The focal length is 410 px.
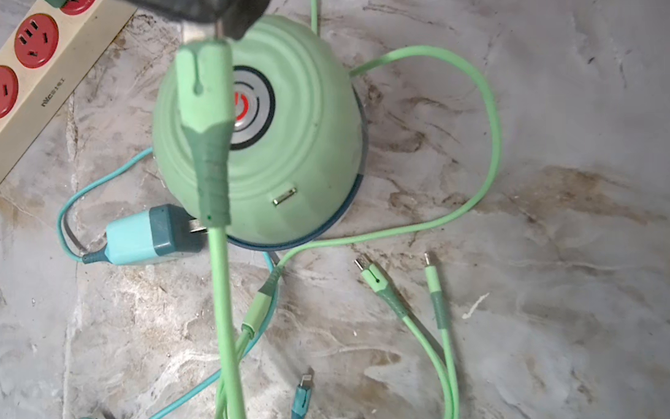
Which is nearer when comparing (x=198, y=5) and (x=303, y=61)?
(x=198, y=5)

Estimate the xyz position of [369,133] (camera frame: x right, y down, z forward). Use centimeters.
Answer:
(1.8, -4.1, 25.5)

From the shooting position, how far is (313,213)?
0.512ft

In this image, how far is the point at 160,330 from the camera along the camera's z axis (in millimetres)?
249

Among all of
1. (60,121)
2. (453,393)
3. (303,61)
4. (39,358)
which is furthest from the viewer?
(60,121)

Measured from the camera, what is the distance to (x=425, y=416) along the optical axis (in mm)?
234

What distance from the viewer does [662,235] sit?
9.40 inches

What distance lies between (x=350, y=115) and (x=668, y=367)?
196 mm

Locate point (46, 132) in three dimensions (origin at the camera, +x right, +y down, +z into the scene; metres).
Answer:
(-0.217, -0.055, 0.273)

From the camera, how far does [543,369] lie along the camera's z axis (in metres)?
0.23

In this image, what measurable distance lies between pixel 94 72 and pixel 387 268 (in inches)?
9.50

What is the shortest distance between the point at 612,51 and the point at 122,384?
1.089 feet

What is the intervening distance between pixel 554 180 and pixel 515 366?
0.301ft

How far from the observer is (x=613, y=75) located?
0.819 feet

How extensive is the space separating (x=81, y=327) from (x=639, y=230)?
32.6cm

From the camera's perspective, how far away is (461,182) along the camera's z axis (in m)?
0.25

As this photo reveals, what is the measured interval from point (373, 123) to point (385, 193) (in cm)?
4.0

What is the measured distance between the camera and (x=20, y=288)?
10.23 inches

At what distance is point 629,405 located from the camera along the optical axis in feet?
0.76

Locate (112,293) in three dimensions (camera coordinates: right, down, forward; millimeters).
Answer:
(-152, 54, 254)

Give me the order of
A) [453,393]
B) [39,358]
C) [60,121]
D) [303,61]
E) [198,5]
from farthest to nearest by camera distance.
[60,121] > [39,358] > [453,393] > [303,61] > [198,5]

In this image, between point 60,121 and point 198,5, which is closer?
point 198,5

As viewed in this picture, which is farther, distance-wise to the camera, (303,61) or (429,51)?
(429,51)
